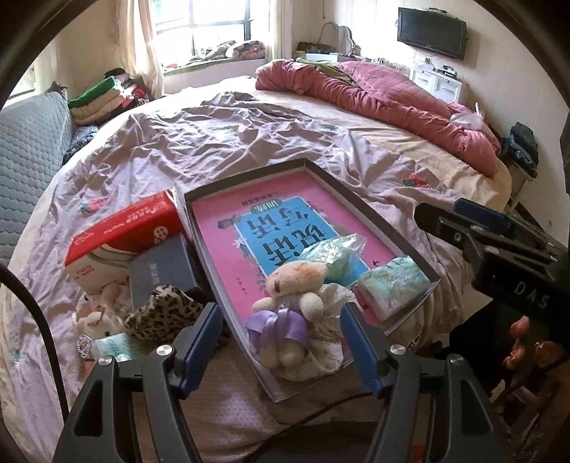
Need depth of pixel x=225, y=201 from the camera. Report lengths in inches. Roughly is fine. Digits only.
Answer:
13
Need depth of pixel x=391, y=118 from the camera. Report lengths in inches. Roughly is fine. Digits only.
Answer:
25
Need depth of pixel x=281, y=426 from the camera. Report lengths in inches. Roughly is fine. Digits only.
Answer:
6
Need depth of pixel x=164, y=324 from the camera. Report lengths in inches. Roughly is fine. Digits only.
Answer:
6
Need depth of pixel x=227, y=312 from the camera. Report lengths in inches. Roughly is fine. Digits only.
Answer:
8
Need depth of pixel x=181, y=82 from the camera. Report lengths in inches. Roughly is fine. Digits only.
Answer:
76
